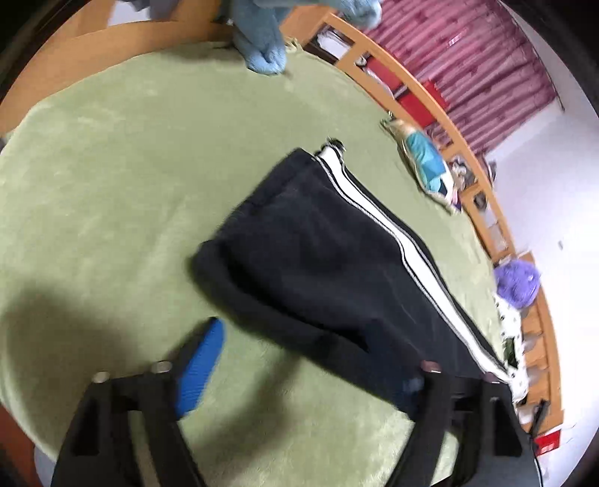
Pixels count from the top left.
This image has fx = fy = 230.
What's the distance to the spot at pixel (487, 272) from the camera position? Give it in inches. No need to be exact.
41 inches

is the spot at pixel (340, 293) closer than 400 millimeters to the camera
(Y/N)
Y

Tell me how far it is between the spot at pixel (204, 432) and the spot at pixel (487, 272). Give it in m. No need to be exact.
1.55 meters

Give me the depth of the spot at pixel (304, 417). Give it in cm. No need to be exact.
13 centimeters

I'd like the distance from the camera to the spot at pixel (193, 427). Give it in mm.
88 millimeters

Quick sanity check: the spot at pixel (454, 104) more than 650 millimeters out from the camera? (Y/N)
Y

